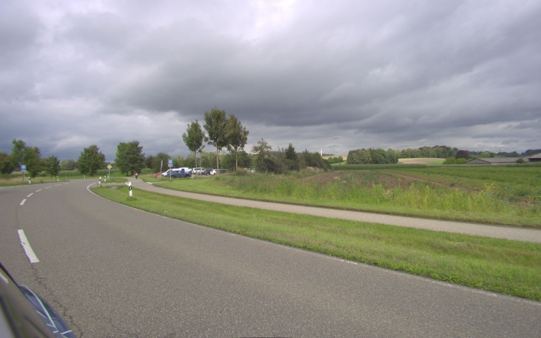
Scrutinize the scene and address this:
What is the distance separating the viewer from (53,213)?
11.1 metres

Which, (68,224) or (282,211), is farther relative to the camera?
(282,211)

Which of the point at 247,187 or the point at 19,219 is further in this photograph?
the point at 247,187

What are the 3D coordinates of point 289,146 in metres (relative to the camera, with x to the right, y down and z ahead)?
(4.88, -4.47, 59.40)

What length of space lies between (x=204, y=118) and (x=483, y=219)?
940 inches

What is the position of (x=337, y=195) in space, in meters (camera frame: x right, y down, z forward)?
(3.75, 1.39, 14.70)

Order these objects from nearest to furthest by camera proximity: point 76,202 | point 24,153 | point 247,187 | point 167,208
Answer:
1. point 167,208
2. point 76,202
3. point 247,187
4. point 24,153

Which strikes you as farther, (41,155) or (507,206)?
(41,155)

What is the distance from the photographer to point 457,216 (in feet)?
30.7

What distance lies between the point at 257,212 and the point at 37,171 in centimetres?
7156

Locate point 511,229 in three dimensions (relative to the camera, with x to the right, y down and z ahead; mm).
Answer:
(6512, 1597, 7464)

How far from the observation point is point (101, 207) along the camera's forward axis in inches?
522

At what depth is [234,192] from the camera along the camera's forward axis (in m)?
20.7

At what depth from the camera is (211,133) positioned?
1101 inches

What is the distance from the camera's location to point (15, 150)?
164 ft

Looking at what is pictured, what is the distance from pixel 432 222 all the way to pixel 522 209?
374cm

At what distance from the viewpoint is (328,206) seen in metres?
12.6

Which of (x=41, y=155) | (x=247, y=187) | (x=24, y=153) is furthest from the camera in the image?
(x=41, y=155)

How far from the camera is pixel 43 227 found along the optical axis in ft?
26.7

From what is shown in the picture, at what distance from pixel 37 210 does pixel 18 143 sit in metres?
51.6

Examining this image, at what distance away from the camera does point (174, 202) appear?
15142mm

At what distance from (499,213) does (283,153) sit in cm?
4357

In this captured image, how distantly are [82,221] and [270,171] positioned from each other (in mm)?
35117
